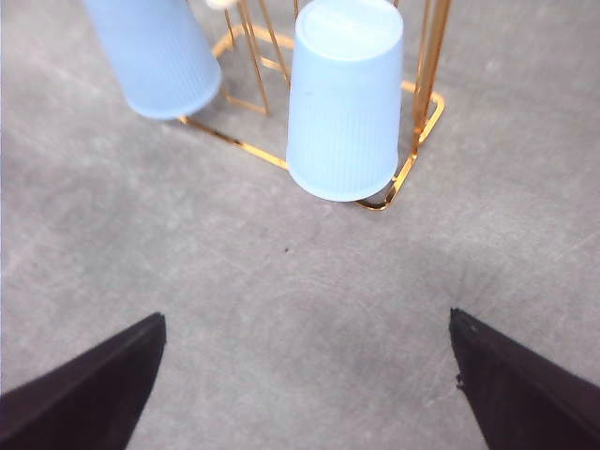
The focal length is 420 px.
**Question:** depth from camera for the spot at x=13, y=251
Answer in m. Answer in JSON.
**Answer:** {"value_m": 0.353}

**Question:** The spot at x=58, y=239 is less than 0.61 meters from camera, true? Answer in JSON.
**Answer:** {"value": true}

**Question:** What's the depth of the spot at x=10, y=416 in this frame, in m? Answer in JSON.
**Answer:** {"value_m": 0.072}

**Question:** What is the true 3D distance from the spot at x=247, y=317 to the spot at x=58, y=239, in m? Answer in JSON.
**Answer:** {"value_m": 0.179}

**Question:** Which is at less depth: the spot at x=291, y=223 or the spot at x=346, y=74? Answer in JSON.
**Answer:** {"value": "spot at x=346, y=74"}

